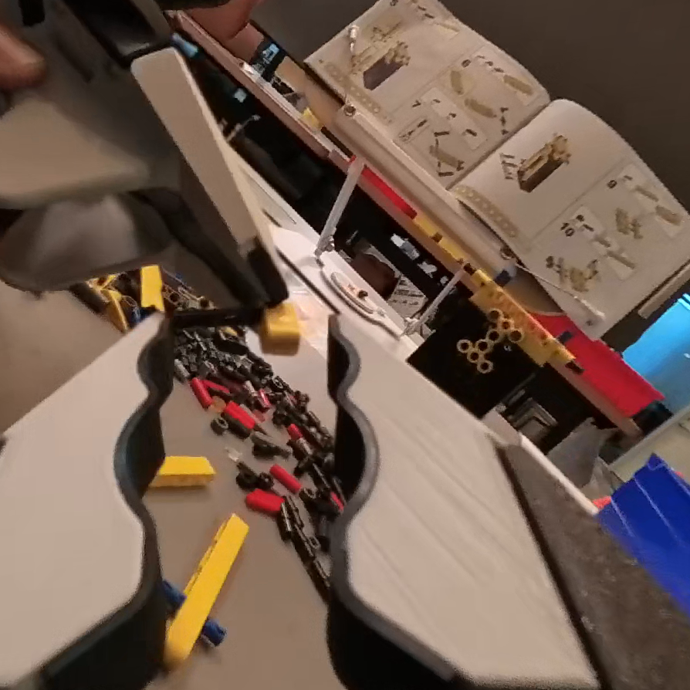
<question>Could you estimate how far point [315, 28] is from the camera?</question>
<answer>Approximately 0.61 metres</answer>
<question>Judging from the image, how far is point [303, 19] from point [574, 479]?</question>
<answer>Approximately 1.92 metres</answer>
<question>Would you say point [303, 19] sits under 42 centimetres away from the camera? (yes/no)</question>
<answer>No</answer>
